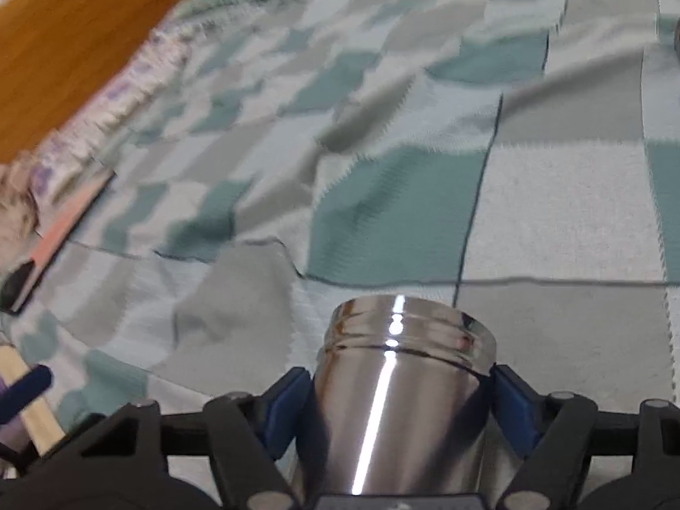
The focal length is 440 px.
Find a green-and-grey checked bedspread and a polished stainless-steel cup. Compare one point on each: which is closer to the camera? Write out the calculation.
Green-and-grey checked bedspread: pixel (564, 224), depth ~ 21.0 cm
Polished stainless-steel cup: pixel (399, 401), depth ~ 10.9 cm
Compare the depths: 10.9 < 21.0
Answer: polished stainless-steel cup
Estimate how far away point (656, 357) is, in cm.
15.1
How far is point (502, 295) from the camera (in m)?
0.200
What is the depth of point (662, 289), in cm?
16.7
